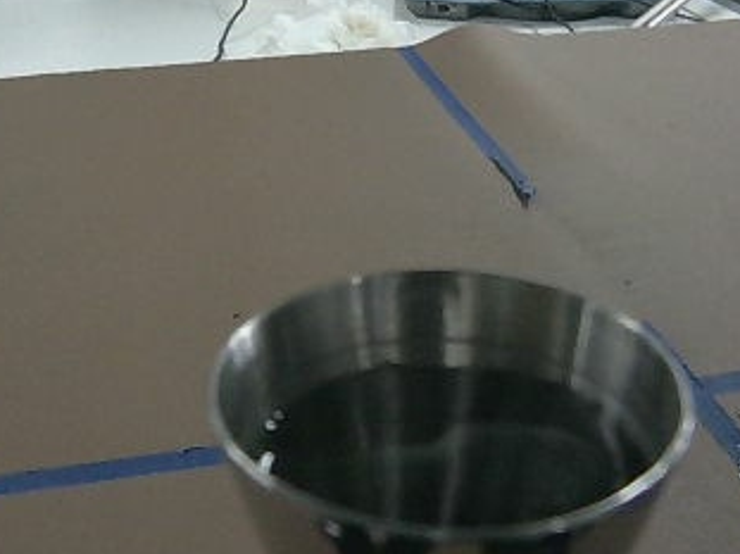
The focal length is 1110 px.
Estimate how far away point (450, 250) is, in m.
0.468
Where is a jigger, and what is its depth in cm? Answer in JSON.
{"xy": [450, 445], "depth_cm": 12.7}
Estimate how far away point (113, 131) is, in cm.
60.7
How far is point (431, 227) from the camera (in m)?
0.490
